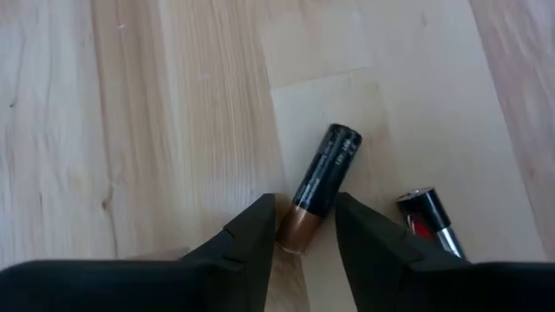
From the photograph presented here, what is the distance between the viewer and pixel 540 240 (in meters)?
0.103

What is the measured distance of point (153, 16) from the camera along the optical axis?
128mm

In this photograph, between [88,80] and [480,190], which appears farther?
[88,80]

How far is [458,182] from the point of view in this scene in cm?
10.8

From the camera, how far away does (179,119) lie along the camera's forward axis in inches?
4.79

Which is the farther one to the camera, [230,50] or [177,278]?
[230,50]

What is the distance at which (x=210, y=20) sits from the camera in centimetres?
12.5

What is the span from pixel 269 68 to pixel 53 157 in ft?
0.347

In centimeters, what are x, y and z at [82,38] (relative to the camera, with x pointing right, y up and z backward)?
(-9.3, 5.7, -13.0)

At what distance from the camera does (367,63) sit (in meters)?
0.116

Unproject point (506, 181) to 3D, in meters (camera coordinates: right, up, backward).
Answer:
(0.086, -0.009, -0.106)

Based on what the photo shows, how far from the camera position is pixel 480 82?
11.0cm

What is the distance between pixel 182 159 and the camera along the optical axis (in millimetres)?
120

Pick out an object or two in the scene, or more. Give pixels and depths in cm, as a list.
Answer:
- counter [131, 113]: 12.4 cm

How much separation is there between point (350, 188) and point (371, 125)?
27 mm

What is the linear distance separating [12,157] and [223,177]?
0.101 metres

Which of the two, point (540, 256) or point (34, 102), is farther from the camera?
point (34, 102)

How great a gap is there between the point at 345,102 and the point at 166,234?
93 mm
